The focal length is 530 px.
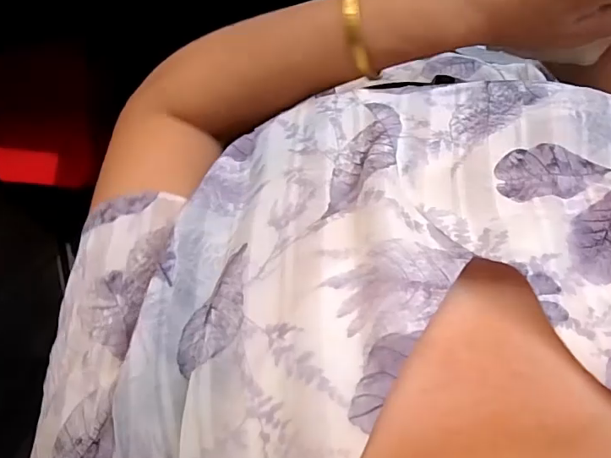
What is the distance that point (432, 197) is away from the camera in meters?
0.21

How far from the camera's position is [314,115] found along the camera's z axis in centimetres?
26.0

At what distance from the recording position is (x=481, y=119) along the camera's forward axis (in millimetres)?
246

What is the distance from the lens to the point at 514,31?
0.25 metres

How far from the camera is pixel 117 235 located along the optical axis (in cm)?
24.3

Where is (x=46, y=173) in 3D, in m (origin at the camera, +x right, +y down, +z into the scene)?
(-0.516, -0.092, 0.936)

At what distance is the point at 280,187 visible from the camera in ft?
0.77

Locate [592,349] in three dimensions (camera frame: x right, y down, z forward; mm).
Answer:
(97, 45, 158)

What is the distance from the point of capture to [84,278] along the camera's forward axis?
23.3cm

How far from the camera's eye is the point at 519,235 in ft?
0.60

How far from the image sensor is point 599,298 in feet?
0.56

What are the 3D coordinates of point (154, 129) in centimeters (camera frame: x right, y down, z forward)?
(-8.8, -5.4, 28.9)
